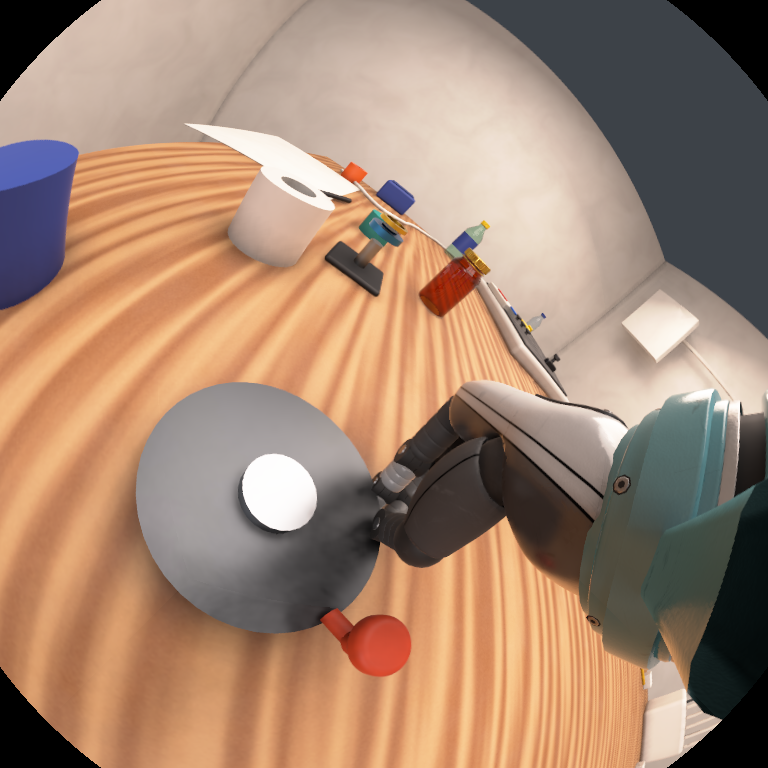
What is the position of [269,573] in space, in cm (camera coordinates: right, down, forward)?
(-4.5, 7.4, 9.0)

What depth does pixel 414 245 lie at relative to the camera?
84.4 cm

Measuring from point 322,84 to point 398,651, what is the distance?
2.673 m

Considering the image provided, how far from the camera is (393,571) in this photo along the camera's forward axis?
0.505 ft

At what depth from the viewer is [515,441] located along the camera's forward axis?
0.072 metres

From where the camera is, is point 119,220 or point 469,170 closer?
point 119,220

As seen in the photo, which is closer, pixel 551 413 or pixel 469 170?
pixel 551 413

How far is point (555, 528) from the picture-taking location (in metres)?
0.049

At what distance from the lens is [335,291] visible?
0.312 m

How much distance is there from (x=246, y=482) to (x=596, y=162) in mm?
2955

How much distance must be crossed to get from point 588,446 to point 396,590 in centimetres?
15.2

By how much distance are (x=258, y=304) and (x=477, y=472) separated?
0.686ft

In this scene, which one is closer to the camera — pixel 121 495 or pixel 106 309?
pixel 121 495

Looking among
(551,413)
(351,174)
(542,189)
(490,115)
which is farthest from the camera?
(542,189)

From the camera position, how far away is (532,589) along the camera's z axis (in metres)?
0.228

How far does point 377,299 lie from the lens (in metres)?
0.377

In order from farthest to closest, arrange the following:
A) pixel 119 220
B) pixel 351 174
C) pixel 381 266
pixel 351 174 > pixel 381 266 > pixel 119 220

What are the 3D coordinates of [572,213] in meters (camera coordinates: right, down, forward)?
(1.612, -1.458, 1.783)

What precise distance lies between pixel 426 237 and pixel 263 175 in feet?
3.840

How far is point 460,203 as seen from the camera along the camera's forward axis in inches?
74.84

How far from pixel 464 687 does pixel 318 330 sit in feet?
1.035

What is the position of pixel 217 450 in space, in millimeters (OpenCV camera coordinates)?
(-71, 28, 106)

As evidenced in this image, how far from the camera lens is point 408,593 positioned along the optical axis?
0.489 ft
